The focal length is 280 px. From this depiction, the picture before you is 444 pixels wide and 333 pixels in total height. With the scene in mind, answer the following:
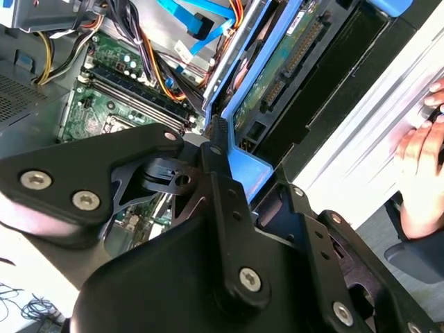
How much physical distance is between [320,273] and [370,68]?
0.569 feet

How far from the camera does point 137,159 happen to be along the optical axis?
93 mm

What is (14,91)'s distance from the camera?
315 mm

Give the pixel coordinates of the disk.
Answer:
(278, 66)

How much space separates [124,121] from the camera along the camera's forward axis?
38.4 cm

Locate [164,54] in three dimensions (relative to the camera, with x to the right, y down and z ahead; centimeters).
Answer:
(-6.3, -12.2, 30.4)

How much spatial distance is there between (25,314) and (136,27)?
2293 millimetres

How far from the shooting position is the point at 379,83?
1.229ft

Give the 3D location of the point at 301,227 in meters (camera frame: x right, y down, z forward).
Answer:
(0.028, 0.022, 0.097)

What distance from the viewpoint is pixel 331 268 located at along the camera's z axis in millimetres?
82

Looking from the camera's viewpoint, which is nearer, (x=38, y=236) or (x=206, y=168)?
(x=38, y=236)

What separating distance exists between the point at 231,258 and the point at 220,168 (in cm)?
4.7

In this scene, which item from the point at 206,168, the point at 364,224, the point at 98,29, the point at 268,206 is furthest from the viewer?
the point at 364,224

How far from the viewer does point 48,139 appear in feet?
1.27

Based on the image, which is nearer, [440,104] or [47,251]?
[47,251]

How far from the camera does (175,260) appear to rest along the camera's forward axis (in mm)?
69

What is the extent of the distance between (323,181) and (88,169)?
1.419 ft

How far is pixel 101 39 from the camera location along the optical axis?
0.34m
